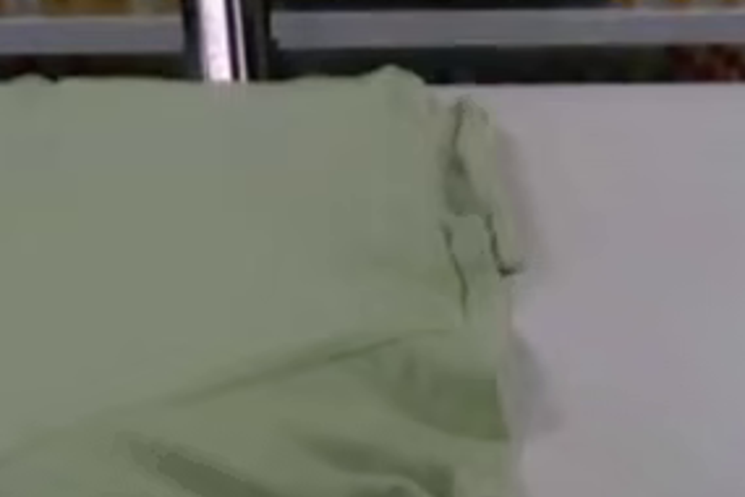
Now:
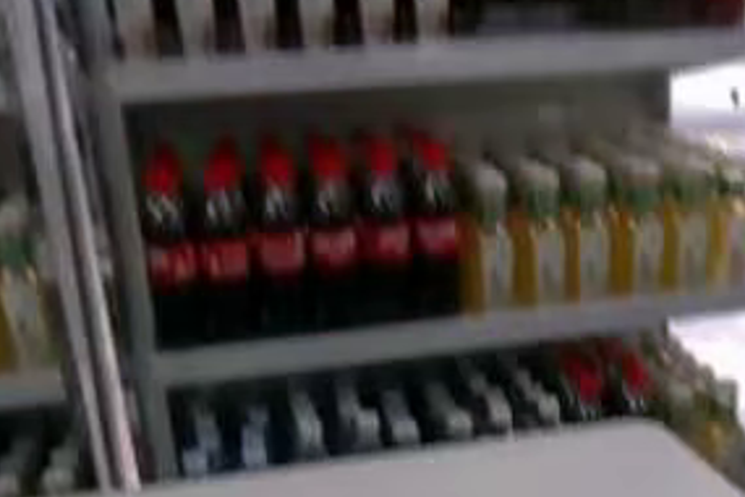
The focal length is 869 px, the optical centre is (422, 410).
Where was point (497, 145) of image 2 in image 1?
out of view
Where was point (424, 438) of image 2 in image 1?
hidden
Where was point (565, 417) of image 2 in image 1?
hidden
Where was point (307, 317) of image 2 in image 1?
out of view
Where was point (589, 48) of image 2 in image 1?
out of view
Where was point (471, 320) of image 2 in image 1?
[619, 10]
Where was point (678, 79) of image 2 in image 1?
out of view
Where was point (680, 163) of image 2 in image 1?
out of view
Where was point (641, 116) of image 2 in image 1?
out of view
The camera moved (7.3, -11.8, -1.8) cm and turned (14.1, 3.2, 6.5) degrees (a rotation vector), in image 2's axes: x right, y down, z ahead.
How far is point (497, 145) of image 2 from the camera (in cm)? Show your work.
Same point in image 1: out of view, so can't triangulate
Estimated depth ≈ 140.0 cm
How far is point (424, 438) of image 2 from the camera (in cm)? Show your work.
Same point in image 1: hidden, so can't triangulate
Estimated depth ≈ 130.9 cm
